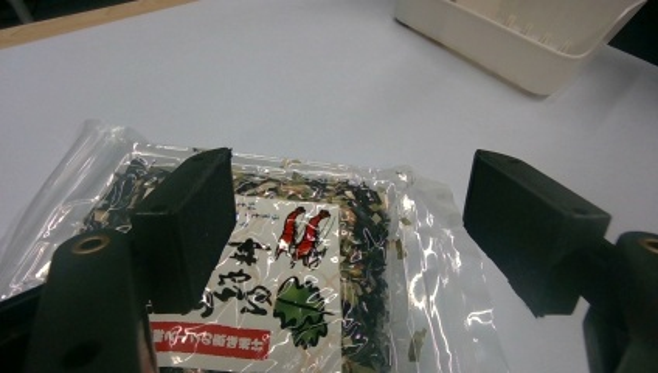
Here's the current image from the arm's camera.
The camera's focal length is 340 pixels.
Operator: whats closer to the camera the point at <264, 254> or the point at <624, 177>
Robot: The point at <264, 254>
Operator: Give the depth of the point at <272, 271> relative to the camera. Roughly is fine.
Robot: About 18 centimetres
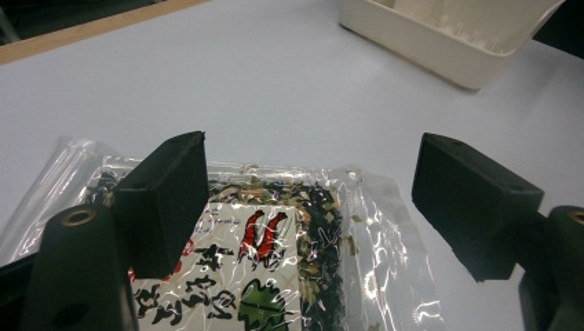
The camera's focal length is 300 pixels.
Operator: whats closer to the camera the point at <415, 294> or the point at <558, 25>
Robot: The point at <415, 294>
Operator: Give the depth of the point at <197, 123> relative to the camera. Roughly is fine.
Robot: About 27 centimetres
